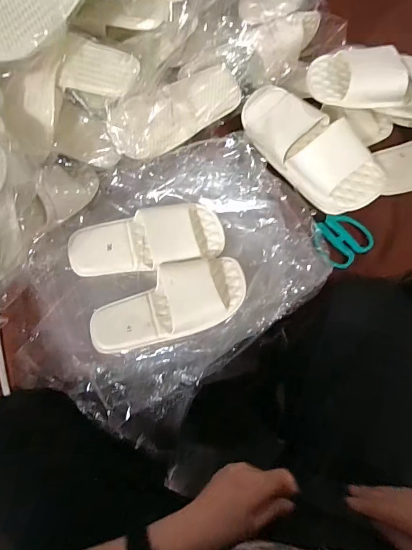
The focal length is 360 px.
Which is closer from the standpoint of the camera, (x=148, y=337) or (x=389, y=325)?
(x=148, y=337)

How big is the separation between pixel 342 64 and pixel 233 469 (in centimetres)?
62.3

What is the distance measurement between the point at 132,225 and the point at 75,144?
0.18 metres

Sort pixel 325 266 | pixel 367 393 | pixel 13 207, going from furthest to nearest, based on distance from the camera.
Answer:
pixel 367 393 > pixel 325 266 > pixel 13 207

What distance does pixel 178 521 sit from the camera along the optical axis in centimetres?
34.2

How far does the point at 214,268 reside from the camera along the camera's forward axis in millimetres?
550

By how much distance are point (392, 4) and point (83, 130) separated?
28.38 inches

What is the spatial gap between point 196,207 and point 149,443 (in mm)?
362

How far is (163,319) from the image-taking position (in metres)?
0.53

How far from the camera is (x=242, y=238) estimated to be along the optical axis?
56.0 cm

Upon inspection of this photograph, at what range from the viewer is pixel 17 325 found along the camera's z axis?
54.4 cm

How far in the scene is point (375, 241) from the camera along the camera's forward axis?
57.5 centimetres

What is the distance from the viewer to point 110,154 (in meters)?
0.62

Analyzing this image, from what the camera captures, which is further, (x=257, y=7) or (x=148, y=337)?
(x=257, y=7)

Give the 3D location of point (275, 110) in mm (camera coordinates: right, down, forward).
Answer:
(118, -279, 607)

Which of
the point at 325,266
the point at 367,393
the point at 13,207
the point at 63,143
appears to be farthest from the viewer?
the point at 367,393

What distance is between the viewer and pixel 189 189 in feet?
1.91

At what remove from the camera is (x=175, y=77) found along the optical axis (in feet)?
2.06

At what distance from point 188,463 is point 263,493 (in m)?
0.36

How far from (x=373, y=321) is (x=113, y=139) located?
0.64 meters

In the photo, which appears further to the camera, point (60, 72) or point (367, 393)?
point (367, 393)

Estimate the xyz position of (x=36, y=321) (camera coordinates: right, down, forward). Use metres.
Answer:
(-0.258, 0.071, 0.543)

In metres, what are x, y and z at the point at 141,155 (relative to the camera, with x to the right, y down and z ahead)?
(-0.107, -0.197, 0.591)
